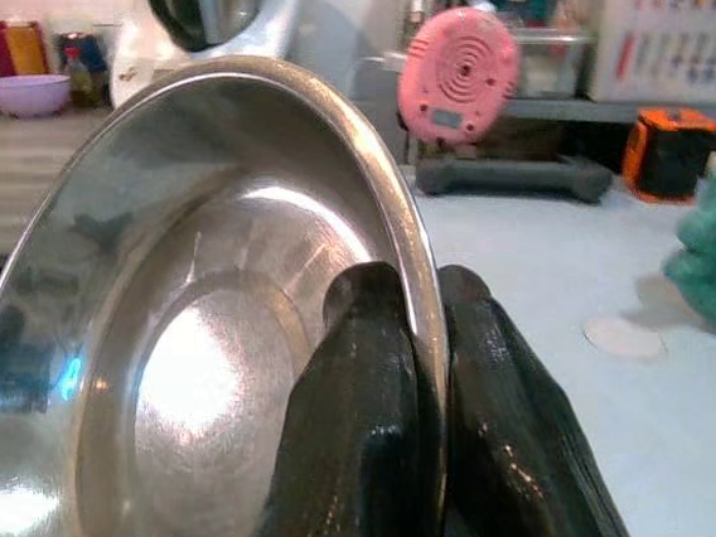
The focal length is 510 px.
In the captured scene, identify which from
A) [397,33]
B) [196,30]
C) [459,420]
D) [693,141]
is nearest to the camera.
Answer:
[459,420]

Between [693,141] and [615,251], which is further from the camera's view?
[693,141]

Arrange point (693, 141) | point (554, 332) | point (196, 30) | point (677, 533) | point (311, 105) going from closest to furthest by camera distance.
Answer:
point (311, 105) < point (677, 533) < point (554, 332) < point (693, 141) < point (196, 30)

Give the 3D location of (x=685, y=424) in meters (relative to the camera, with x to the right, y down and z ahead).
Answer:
(0.161, 0.077, 0.253)

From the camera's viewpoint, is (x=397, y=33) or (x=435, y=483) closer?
(x=435, y=483)

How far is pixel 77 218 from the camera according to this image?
165 mm

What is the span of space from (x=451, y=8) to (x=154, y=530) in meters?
0.612

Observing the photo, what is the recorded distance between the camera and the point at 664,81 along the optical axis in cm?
58.3

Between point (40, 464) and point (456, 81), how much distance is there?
54.5 centimetres

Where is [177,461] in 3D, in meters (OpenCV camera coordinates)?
(-0.052, 0.055, 0.146)

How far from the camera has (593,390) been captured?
0.907 ft

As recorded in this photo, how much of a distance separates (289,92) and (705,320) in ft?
1.118

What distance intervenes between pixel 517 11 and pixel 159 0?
515 mm

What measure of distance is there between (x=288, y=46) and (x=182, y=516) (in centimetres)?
75.2

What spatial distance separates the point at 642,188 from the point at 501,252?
8.91 inches

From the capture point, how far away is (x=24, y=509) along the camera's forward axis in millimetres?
154

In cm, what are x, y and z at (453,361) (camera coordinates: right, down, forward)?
(1.3, 1.2, 6.9)

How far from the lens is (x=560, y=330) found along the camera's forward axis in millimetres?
327

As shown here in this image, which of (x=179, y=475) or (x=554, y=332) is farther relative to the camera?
(x=554, y=332)

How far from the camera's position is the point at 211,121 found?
5.49 inches

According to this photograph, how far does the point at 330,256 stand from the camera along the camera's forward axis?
0.131 meters

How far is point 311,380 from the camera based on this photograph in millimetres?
65

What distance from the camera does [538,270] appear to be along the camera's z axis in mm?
401
